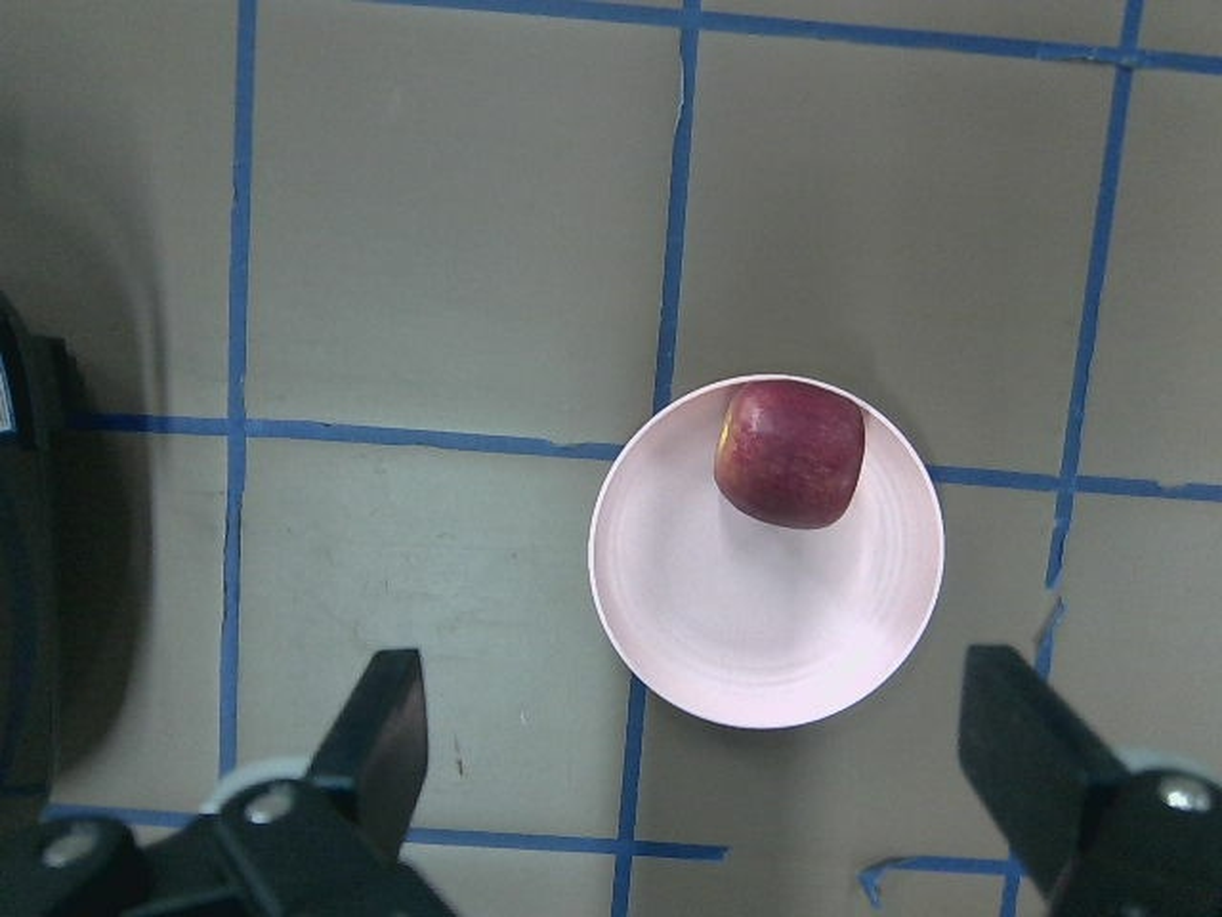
Measured across, the apple comes to 2.8 in.
